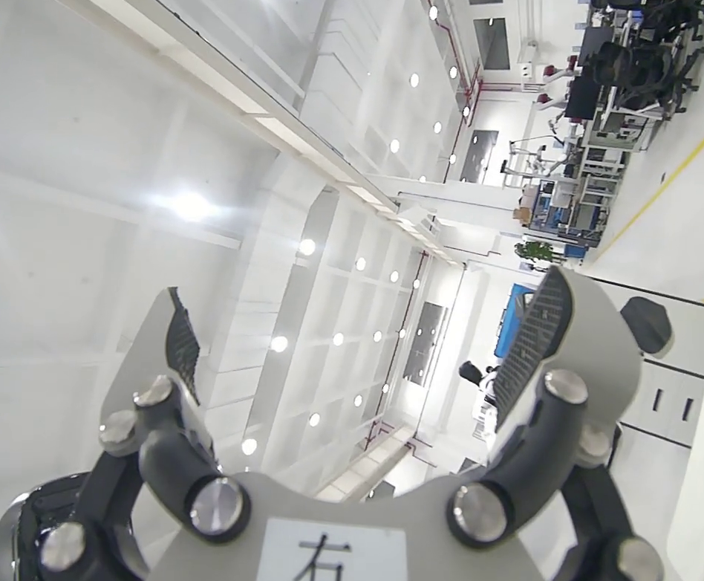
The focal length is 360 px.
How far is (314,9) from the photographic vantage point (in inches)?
162.88

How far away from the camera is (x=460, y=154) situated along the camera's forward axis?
25.421 feet

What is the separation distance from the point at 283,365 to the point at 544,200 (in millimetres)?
4966

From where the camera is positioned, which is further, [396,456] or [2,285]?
[396,456]

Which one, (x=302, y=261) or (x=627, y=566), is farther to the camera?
(x=302, y=261)

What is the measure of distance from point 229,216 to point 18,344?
7.376 feet

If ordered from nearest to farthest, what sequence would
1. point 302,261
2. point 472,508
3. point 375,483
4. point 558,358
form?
point 472,508, point 558,358, point 302,261, point 375,483

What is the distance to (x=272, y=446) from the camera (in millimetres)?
5785

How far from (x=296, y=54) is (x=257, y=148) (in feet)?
4.34

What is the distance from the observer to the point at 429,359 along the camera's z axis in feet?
27.12

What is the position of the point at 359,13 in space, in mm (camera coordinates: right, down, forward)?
(126, -3486, 4190)

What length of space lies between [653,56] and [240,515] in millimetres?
5372

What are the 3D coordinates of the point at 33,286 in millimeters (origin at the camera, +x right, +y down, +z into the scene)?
(-2465, -25, 2566)

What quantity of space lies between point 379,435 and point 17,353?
7347 millimetres

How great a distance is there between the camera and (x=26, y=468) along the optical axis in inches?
113.81

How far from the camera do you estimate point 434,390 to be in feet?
26.87

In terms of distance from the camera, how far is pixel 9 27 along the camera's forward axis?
195.2 centimetres

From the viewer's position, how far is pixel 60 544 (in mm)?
69

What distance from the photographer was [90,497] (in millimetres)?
79

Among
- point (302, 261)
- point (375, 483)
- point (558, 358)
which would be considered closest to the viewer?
point (558, 358)

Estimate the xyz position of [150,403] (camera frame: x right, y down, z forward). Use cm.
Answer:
(-5.1, 2.9, 9.0)

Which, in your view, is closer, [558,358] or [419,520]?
[419,520]

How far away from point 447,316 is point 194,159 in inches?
251.46
